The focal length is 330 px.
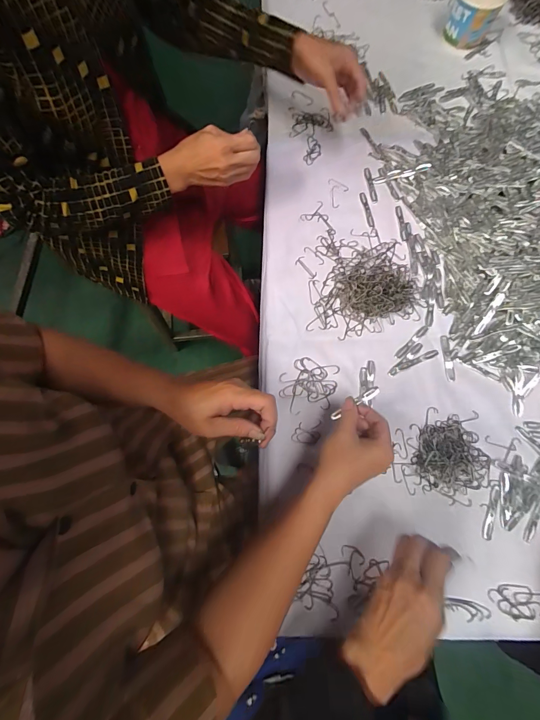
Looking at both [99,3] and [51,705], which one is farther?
[99,3]

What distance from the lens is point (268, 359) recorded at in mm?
497

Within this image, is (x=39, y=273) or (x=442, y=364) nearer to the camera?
(x=442, y=364)

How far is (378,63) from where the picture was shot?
647 millimetres

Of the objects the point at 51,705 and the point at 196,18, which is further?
the point at 196,18

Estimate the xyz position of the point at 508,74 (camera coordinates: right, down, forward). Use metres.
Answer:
(0.455, -0.544, 0.635)

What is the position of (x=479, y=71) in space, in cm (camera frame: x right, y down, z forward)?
(40.3, -55.4, 64.0)

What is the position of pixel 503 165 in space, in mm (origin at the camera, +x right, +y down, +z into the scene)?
(378, -316, 540)

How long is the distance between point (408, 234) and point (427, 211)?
0.054 meters

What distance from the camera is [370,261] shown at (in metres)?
0.536

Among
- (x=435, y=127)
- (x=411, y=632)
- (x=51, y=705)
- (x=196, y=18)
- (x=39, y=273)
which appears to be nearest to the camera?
(x=51, y=705)

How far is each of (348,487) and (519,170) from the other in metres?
0.568

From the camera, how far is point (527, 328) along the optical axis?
19.24 inches

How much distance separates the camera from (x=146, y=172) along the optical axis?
465mm

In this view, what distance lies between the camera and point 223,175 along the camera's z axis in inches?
18.79

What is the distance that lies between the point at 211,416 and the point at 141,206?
0.352 m

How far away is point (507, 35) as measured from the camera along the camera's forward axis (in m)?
0.669

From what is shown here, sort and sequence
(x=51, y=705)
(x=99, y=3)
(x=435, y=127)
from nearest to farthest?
(x=51, y=705)
(x=99, y=3)
(x=435, y=127)

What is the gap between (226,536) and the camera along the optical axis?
50.4 centimetres

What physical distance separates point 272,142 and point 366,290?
0.338 m

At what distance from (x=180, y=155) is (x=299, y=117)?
0.278 m

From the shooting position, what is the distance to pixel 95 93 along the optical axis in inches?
17.02

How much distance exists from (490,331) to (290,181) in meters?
0.406
